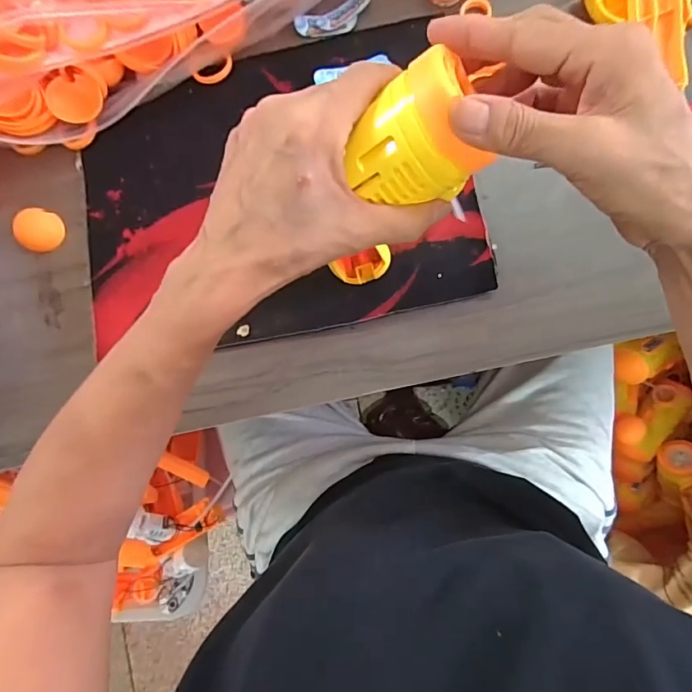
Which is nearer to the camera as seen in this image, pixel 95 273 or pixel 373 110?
pixel 373 110

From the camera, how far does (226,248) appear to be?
0.734ft

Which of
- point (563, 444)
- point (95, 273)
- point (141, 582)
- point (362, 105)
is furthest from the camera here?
point (141, 582)

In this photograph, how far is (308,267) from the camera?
23.1 cm

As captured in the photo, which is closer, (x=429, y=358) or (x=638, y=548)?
(x=429, y=358)

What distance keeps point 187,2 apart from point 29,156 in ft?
0.61

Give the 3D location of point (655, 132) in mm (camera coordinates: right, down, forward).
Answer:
(120, -82, 176)

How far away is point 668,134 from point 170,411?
10.35 inches

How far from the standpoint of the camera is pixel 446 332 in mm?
358

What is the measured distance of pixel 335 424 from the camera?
51.7 cm

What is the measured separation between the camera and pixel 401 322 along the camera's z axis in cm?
35.9

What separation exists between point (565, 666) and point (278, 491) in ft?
1.08

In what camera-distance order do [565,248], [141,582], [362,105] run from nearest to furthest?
[362,105], [565,248], [141,582]

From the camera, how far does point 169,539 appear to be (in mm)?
528

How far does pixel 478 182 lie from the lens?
1.163 feet

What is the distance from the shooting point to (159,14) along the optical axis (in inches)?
14.19

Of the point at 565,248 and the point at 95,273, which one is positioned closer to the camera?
the point at 565,248

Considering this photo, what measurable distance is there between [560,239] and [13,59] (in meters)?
0.42

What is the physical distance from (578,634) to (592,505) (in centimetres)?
28.4

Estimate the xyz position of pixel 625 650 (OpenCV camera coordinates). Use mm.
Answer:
(118, 128, 183)

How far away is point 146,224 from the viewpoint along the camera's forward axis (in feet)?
1.28

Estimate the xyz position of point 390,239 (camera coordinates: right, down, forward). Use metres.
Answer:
(0.023, -0.054, 0.237)

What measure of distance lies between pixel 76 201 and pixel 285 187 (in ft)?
0.89
